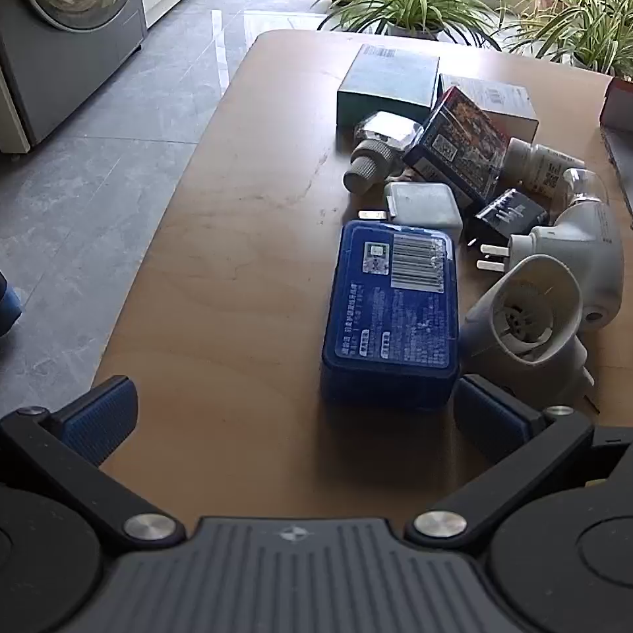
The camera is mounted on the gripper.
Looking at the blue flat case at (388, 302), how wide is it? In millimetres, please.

~56 mm.

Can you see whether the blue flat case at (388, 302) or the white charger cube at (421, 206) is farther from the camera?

The white charger cube.

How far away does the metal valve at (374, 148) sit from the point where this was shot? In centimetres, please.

~29.2 cm.

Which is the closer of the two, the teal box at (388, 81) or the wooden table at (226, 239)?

The wooden table.

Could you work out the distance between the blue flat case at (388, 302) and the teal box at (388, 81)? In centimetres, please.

~20.6 cm.

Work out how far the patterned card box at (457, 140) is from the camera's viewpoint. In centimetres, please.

~29.0 cm.

